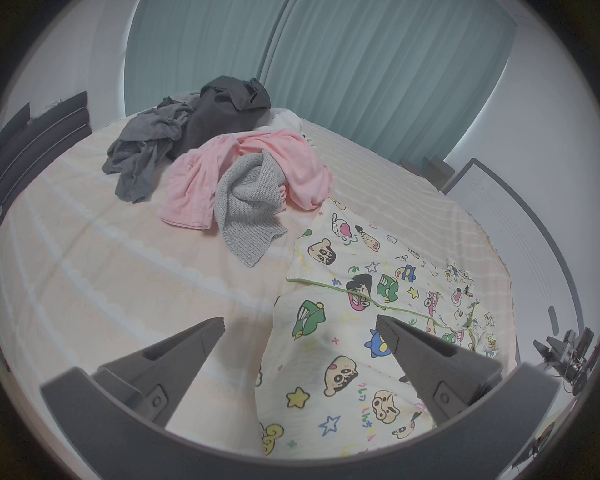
Input: Which has the lower depth value, the surface at (x=371, y=130) or the surface at (x=163, y=158)?
Output: surface at (x=163, y=158)
Input: Which has the lower depth value, the surface at (x=286, y=181) or the surface at (x=399, y=126)?
Output: surface at (x=286, y=181)
Input: Which has the lower depth value, the surface at (x=271, y=215) or the surface at (x=319, y=384)?
Output: surface at (x=319, y=384)
